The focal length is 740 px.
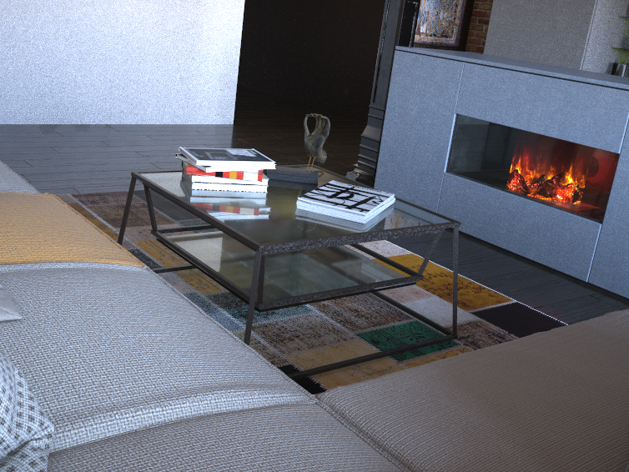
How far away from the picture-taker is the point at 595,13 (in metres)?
5.53

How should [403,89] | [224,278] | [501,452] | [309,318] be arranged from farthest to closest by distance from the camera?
[403,89], [309,318], [224,278], [501,452]

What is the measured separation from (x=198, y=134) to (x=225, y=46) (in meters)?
0.83

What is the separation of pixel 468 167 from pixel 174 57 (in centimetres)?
275

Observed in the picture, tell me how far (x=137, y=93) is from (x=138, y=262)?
12.7ft

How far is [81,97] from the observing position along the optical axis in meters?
5.14

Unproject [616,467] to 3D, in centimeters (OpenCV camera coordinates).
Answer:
(45, 35, 112)

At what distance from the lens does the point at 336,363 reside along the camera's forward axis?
2118mm

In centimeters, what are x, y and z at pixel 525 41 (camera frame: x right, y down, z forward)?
(169, -156, 599)

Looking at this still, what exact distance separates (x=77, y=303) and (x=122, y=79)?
4219mm

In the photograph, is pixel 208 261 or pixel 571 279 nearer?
pixel 208 261

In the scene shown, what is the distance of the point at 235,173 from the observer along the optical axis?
7.55 feet

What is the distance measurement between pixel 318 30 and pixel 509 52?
6.81 ft

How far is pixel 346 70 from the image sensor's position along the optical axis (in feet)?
23.3

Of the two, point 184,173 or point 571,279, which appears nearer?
point 184,173

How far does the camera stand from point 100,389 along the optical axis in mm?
1104

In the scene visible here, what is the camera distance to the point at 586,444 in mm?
1171

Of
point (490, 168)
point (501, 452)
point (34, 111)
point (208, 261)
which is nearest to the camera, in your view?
point (501, 452)

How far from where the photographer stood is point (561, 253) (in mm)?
3265

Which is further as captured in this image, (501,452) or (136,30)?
(136,30)

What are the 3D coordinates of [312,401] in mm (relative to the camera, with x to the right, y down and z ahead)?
(-4, 281, 1258)

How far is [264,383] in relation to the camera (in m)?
1.26

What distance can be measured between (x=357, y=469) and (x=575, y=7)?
5.36m
